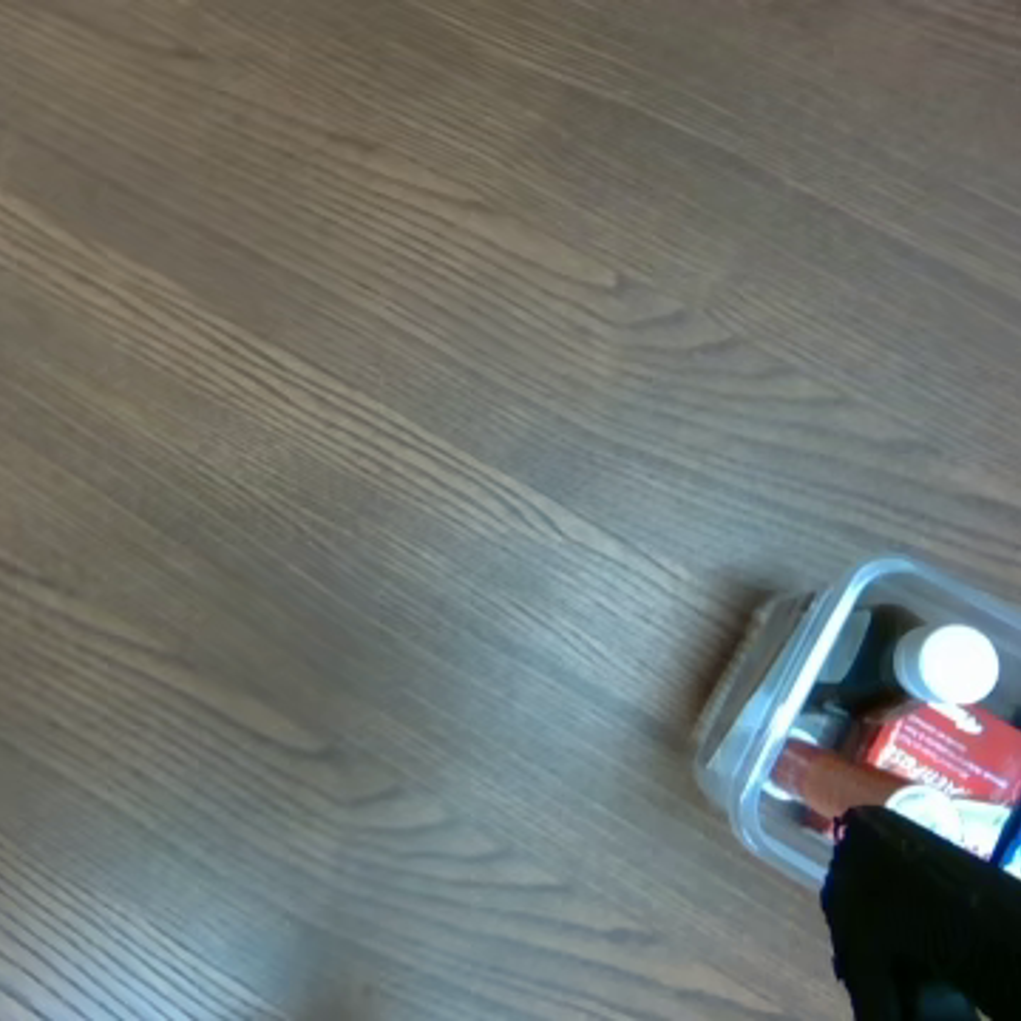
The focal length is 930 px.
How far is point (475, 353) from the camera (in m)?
0.478
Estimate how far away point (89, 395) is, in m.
0.480
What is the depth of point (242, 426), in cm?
47.6
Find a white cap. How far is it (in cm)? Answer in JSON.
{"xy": [943, 656], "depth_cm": 34.0}
